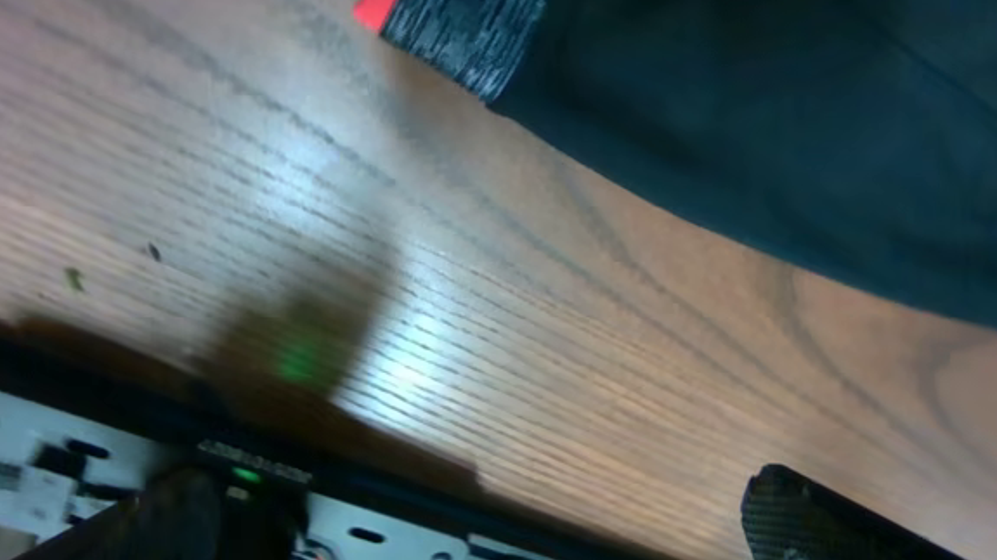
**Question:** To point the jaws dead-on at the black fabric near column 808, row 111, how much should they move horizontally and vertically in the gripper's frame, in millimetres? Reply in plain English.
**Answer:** To center the black fabric near column 808, row 111 on the tool axis, the gripper moves 110 mm to the right and 46 mm up.

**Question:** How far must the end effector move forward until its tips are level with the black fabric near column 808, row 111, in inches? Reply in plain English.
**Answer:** Along the tool axis, the black fabric near column 808, row 111 sits beyond the tool tip by 5 in.

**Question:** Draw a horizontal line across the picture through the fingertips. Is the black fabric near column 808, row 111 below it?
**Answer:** No.

